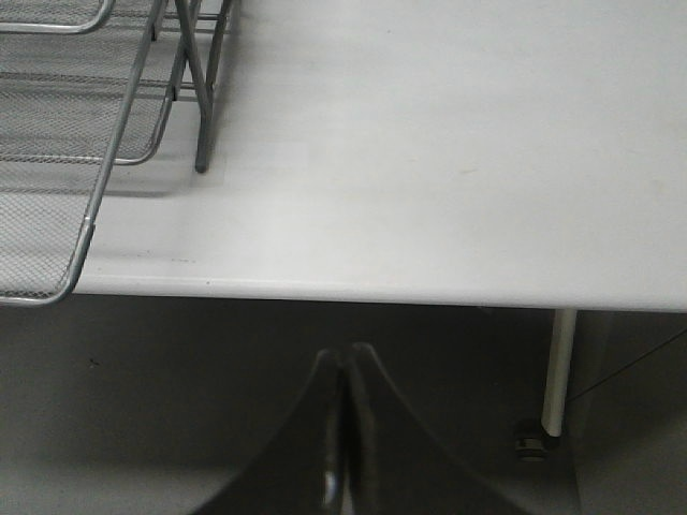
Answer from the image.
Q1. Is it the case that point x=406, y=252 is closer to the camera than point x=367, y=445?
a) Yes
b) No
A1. b

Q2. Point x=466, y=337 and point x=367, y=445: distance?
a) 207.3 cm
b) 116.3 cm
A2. b

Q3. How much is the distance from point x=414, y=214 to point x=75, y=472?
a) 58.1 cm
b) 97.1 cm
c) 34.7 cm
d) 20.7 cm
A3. b

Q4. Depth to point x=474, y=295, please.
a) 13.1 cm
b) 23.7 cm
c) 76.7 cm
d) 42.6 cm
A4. d

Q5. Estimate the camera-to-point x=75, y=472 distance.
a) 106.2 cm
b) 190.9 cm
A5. a

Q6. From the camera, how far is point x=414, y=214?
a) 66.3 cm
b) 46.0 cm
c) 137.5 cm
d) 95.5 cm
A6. b

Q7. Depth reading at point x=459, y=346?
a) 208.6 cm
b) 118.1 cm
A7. b

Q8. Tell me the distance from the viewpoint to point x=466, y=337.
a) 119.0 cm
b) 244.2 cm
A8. a

